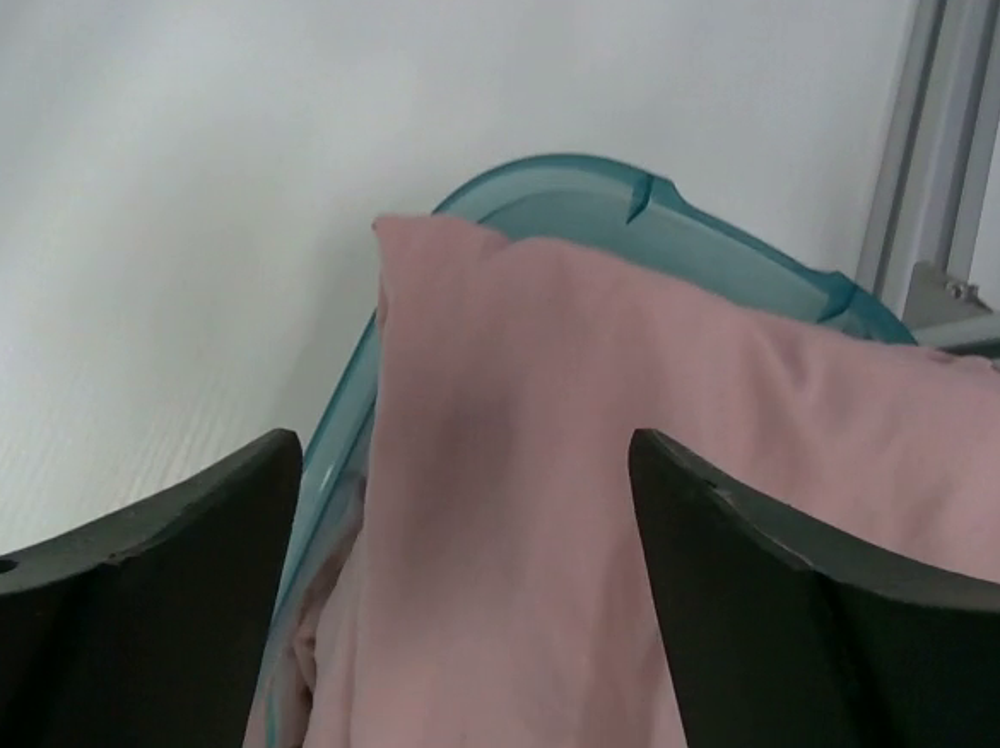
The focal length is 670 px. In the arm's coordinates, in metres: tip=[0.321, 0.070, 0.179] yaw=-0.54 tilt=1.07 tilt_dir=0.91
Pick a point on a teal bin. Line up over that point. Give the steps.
Teal bin: at (607, 205)
Spot straight below the gripper: (423, 452)
Offset right in the image ~ 0.077 m
Offset up in the image ~ 0.100 m
Image right, in the arm's axes = (cos(yaw), sin(yaw)) = (cos(-0.54), sin(-0.54)) = (0.858, -0.514)
Image up, in the arm's axes = (-sin(yaw), cos(yaw)) = (0.514, 0.858)
Move = offset right * image right + offset up * image up = 0.077 * (0.858, -0.514) + 0.100 * (0.514, 0.858) = (0.117, 0.046) m
Goal = tip + move = (0.321, 0.070) + (0.117, 0.046) = (0.438, 0.116) m
Length of the move = sqrt(0.117**2 + 0.046**2) = 0.126 m
Lined up already (within 0.02 m)? 0.126 >= 0.02, so no
